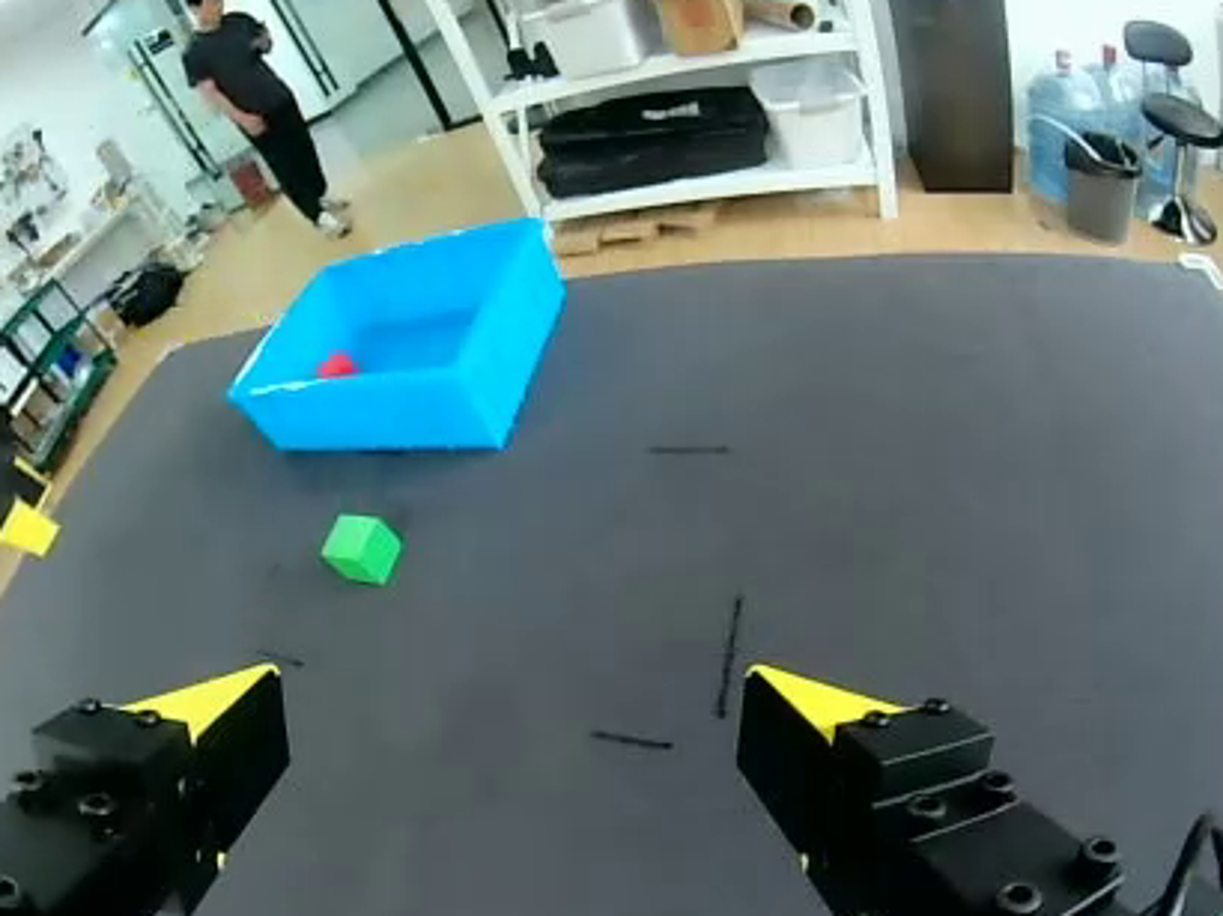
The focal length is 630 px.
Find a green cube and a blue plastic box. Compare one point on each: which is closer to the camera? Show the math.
Green cube: pixel (365, 553), depth ≈ 35.1 cm
Blue plastic box: pixel (442, 317), depth ≈ 53.0 cm
Comparison: 35.1 < 53.0
Answer: green cube
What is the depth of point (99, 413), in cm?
284.6
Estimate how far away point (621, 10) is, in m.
1.299
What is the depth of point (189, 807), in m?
0.065
